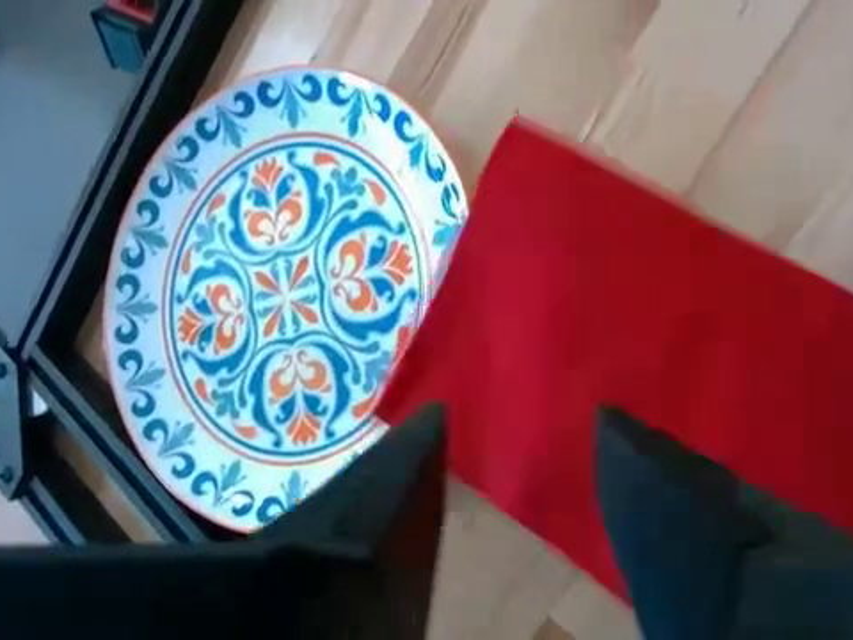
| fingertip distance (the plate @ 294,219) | 19.8 cm |
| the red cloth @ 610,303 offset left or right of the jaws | Right: 3.8 cm |
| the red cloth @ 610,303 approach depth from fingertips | 8.8 cm |
